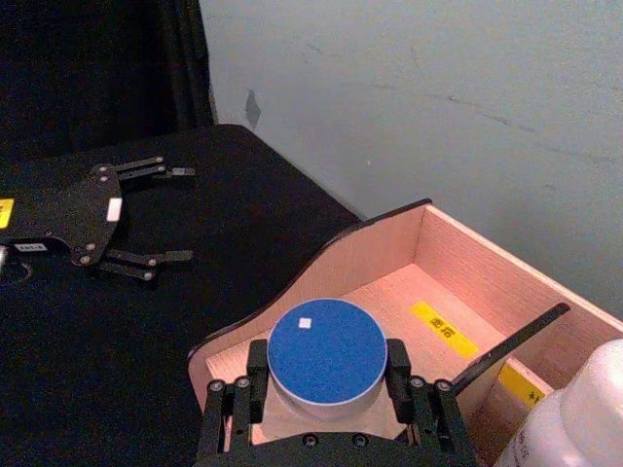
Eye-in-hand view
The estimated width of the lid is five centimetres.
